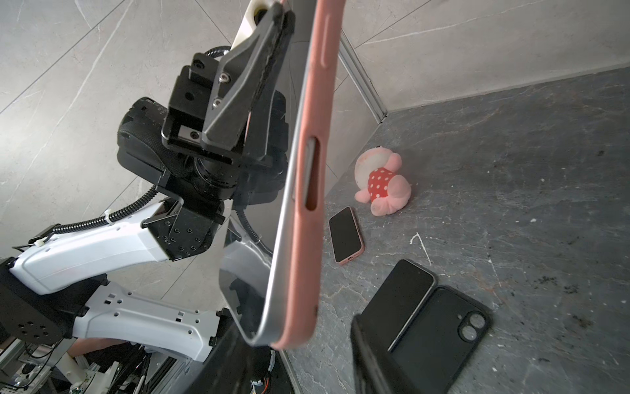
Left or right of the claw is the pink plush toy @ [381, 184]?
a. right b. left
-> a
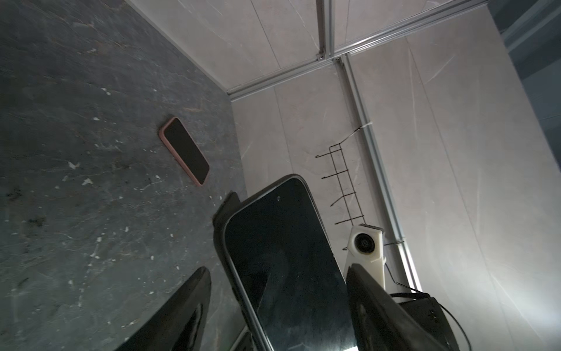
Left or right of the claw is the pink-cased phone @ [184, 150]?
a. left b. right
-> a
